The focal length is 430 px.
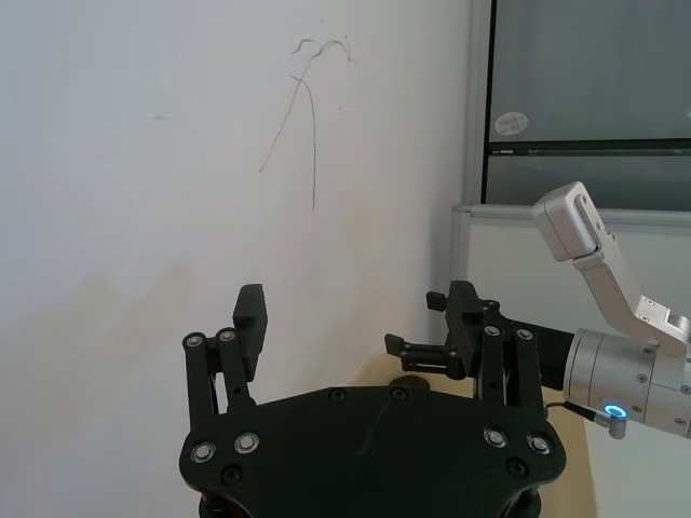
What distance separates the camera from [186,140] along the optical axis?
12.01 inches

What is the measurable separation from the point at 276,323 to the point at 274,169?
14.9 cm

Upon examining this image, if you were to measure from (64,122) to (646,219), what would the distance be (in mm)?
956

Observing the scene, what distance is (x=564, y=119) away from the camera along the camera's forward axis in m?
1.15

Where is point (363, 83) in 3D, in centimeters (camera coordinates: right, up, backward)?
(2.1, 21.9, -55.0)

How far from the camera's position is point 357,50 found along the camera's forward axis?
0.53 metres

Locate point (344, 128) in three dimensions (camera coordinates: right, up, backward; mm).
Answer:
(-3, 152, -523)

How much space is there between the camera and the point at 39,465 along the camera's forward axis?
0.21 meters

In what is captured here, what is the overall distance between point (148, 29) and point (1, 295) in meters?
0.18

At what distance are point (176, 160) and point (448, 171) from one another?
826mm

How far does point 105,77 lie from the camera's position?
24.5 cm

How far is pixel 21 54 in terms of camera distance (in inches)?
8.16

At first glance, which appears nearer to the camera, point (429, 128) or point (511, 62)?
point (429, 128)

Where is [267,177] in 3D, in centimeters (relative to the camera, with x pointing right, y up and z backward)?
(-7.4, 7.0, -39.6)

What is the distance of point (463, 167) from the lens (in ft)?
3.91

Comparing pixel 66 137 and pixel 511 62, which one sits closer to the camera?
pixel 66 137

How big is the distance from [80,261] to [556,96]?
123.7 centimetres

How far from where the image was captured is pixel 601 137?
111.8 cm

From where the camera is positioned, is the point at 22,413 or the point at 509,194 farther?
the point at 509,194

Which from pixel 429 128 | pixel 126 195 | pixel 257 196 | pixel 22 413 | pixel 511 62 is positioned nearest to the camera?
pixel 22 413

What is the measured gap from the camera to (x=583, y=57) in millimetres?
1105

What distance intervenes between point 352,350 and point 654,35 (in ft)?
3.60

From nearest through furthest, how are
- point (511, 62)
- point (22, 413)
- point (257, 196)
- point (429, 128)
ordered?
point (22, 413) → point (257, 196) → point (429, 128) → point (511, 62)
